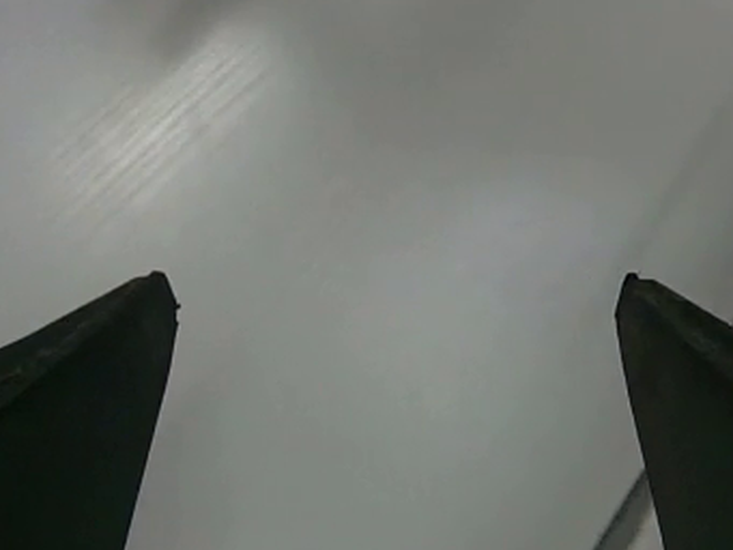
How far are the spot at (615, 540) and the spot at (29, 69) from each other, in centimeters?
38.6 centimeters.

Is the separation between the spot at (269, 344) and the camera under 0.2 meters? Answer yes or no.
No.

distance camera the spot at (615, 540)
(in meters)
0.476 meters.

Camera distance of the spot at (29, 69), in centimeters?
36.7 centimeters.

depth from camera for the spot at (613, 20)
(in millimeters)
480 millimeters.

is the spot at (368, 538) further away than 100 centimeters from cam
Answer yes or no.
No.

